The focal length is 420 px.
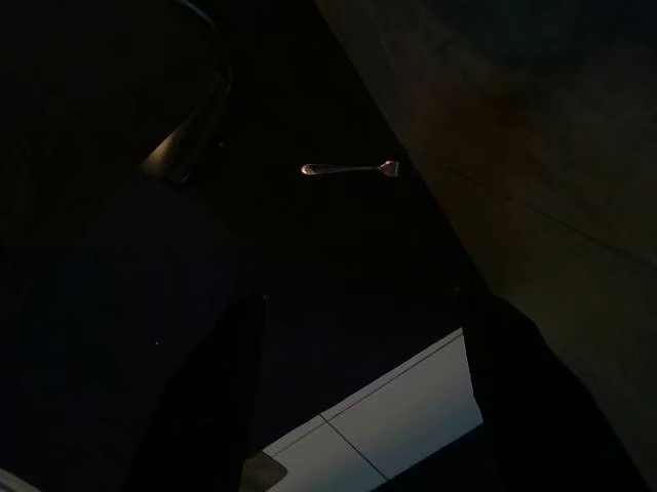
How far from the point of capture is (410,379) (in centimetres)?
78.9

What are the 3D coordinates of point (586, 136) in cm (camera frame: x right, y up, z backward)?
(11.3, 4.6, -18.2)

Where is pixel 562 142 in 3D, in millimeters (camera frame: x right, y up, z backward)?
(114, 48, -202)

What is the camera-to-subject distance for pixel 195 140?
582 mm

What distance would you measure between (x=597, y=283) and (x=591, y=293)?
23 millimetres

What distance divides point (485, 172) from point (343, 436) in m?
0.67

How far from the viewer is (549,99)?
0.617 ft

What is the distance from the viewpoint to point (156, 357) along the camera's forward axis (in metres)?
0.69

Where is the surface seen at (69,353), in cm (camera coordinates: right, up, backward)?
(-41.7, -18.1, -66.9)

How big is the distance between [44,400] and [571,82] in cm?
84.1

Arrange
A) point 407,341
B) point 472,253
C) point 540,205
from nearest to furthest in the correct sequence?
point 540,205 < point 472,253 < point 407,341

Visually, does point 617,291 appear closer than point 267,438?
Yes

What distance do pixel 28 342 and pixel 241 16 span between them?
1.930ft

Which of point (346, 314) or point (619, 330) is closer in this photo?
point (619, 330)

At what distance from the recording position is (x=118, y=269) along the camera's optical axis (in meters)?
0.63

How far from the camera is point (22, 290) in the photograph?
62.6 cm

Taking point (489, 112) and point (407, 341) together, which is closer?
point (489, 112)

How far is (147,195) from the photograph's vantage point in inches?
23.57

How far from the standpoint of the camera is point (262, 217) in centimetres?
63.0

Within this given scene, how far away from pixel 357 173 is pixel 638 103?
0.49 metres

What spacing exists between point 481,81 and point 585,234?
4.22 inches

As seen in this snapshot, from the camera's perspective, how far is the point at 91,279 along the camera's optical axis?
24.84 inches

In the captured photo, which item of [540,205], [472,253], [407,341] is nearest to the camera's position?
[540,205]
